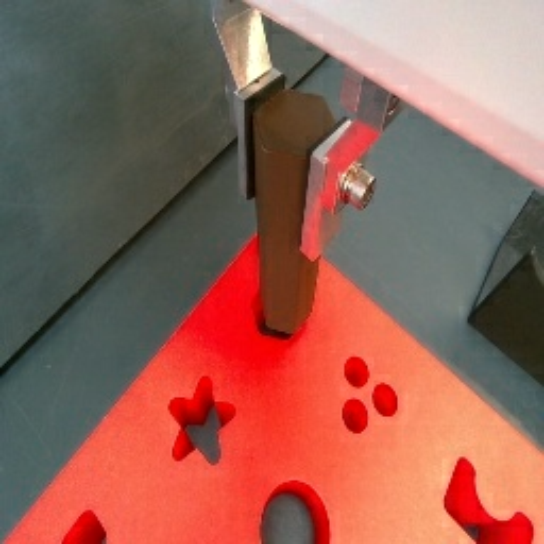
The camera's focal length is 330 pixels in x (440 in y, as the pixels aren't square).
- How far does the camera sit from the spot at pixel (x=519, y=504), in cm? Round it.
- Looks like 18 cm.
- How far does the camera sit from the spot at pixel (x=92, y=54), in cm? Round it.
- Looks like 26 cm.
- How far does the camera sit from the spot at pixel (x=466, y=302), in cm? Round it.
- Looks like 28 cm.
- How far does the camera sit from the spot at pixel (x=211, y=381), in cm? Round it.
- Looks like 20 cm.
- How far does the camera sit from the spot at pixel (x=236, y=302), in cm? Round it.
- Looks like 22 cm.
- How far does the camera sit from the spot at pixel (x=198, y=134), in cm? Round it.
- Looks like 31 cm.
